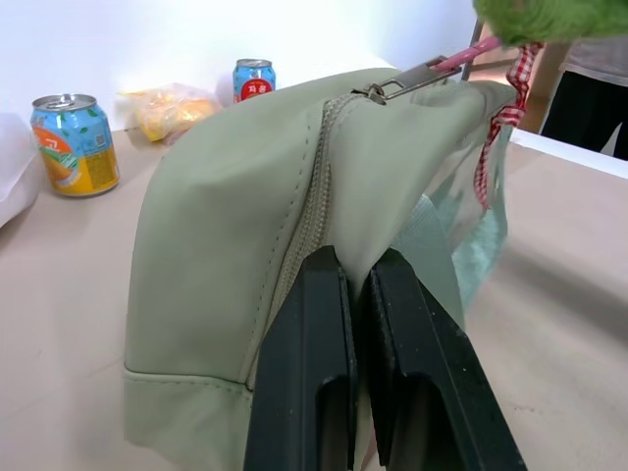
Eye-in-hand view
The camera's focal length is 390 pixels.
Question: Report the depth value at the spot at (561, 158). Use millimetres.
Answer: about 614 mm

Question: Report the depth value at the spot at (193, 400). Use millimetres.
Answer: about 135 mm

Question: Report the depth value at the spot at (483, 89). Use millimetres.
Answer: about 114 mm

